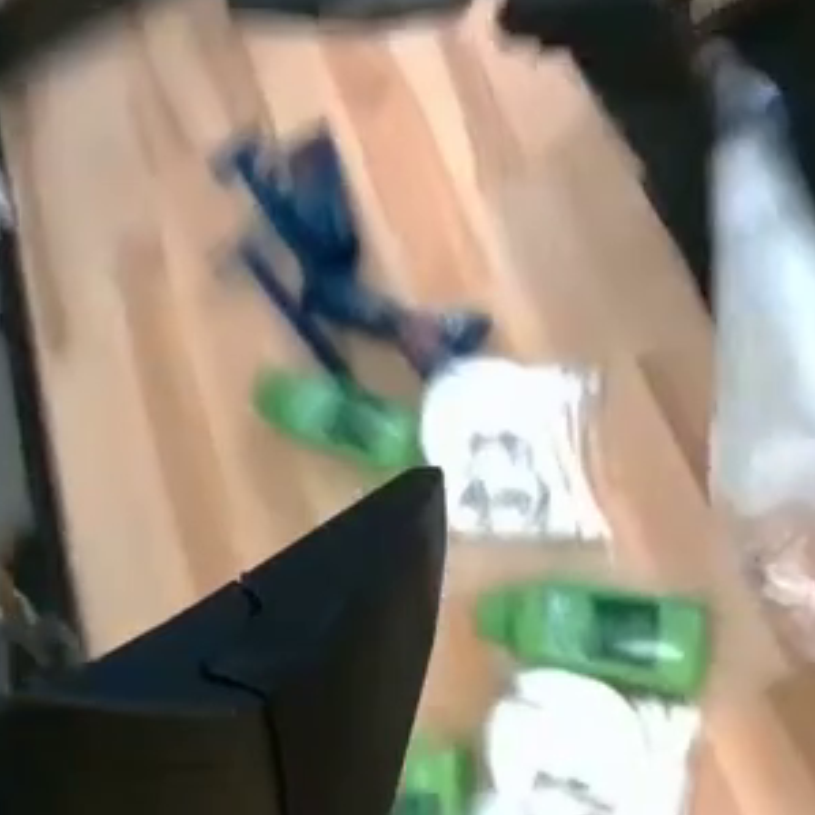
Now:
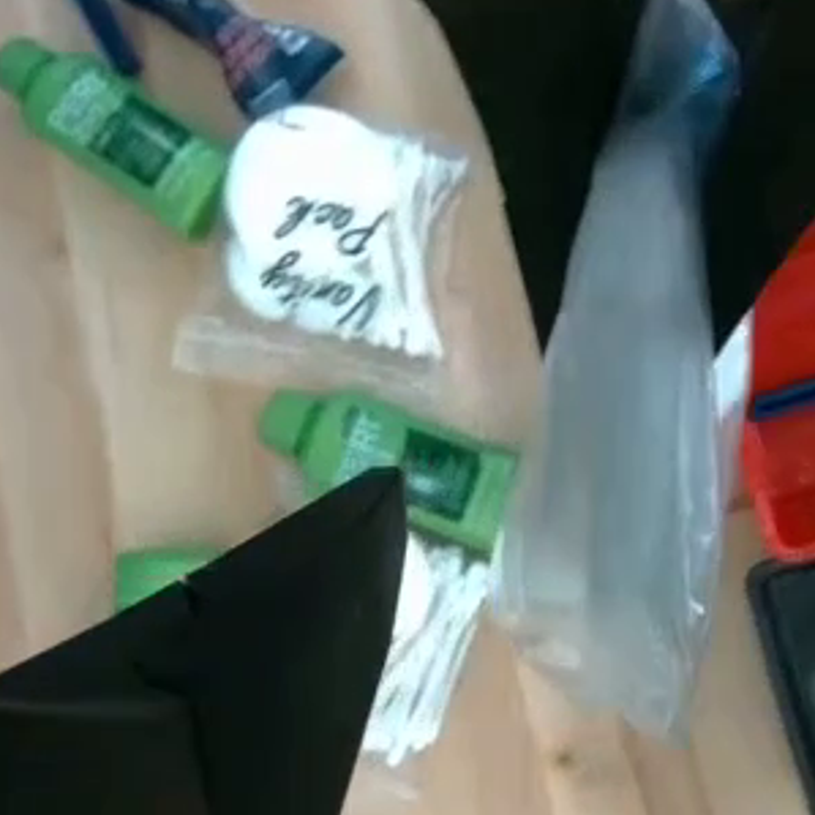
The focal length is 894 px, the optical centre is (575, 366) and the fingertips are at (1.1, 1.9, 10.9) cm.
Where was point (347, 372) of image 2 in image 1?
[538, 563]
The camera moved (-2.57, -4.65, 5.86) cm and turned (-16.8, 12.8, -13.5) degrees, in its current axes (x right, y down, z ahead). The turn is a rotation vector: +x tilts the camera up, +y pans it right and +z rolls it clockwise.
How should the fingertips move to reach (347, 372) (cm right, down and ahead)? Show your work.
Match in image 1: (538, 563)
Lens distortion: small
With the camera's turn undone = (538, 563) rotated by (16.8, -12.8, 13.5) degrees = (320, 263)
Shift in y = 263 - 372 = -109 px
Pixels from centre = 263 - 366 = -103 px
Depth = (focal length * move down - pixels from centre * move ahead) / shift = (894 * (-4.65) - (-103) * 5.86) / (-109) = (-4157.1 - (-603.58)) / (-109) = -3553.52 / (-109) = 32.6 cm
Right of the camera = (x - centre x) * depth / focal length = (347 - 575) * 32.6 / 894 = -8.3 cm
Down from the camera = (y - centre y) * depth / focal length = (372 - 366) * 32.6 / 894 = 0.2 cm
Offset = (right, down, depth) - fingertips = (-8.3, 0.2, 32.6) - (1.1, 1.9, 10.9) = (-9.4, -1.7, 21.7) cm
Between the fingers? no
